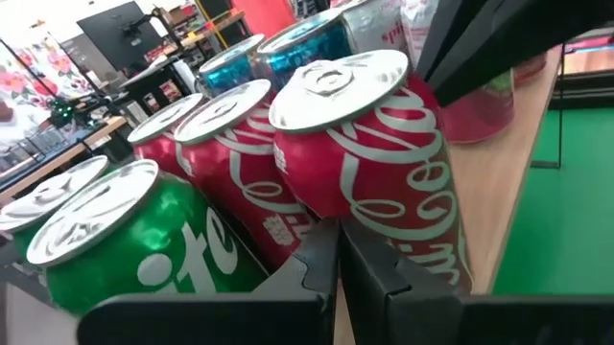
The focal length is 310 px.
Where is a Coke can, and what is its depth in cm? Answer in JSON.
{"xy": [363, 162], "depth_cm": 9.1}
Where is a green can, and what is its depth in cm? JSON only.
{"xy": [137, 239], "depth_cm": 10.2}
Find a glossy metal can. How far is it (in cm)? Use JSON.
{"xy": [150, 138], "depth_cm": 17.4}
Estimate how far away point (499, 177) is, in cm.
20.6
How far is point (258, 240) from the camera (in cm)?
15.4
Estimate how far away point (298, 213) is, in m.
0.145
